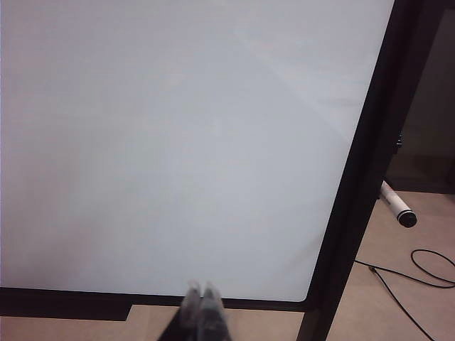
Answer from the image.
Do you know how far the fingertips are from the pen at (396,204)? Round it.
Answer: approximately 0.27 meters
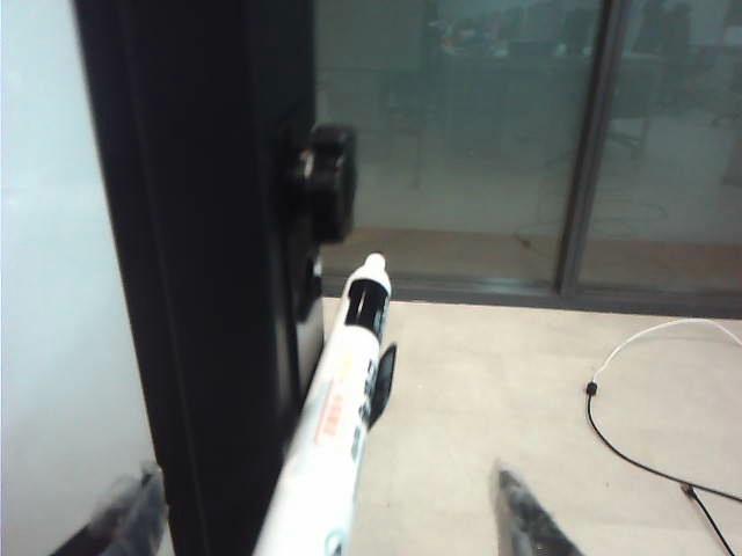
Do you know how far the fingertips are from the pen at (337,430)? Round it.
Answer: approximately 0.02 meters
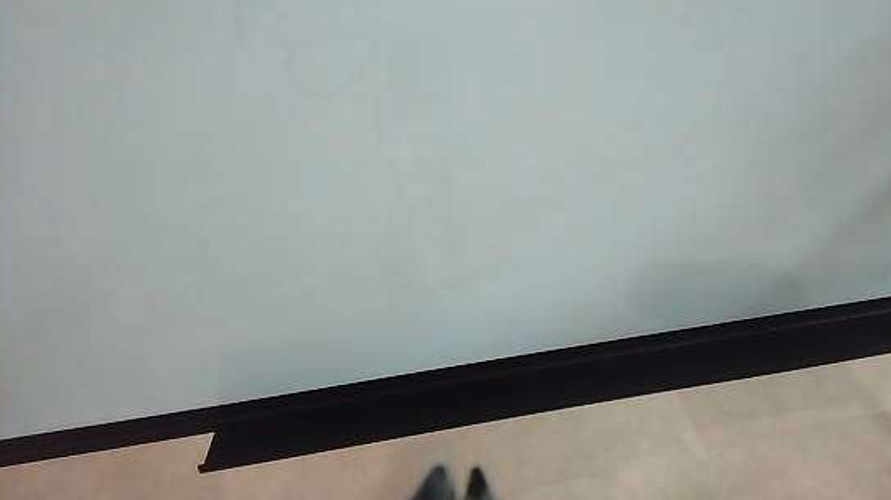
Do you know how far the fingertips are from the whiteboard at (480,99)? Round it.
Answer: approximately 0.22 meters
